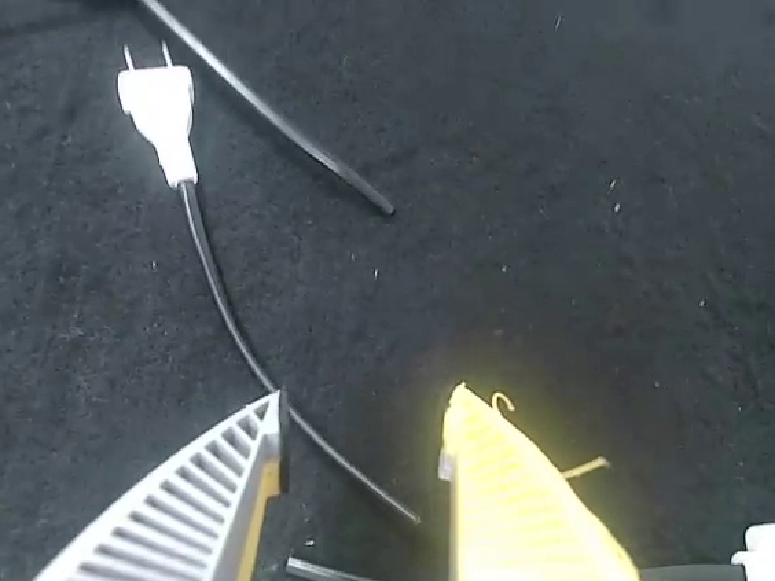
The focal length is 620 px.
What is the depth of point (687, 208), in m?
0.232
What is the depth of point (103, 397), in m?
0.172
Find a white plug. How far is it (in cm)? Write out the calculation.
Position in the image: (157, 92)
Edge pixels: (132, 117), (191, 114)
Size in the image = sqrt((191 - 132)^2 + (117 - 114)^2) = 59 px
Real size ≈ 1.9 cm
Depth = focal length * real size / size in the image = 620 * 1.9 / 59 = 20.0 cm
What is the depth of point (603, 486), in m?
0.186
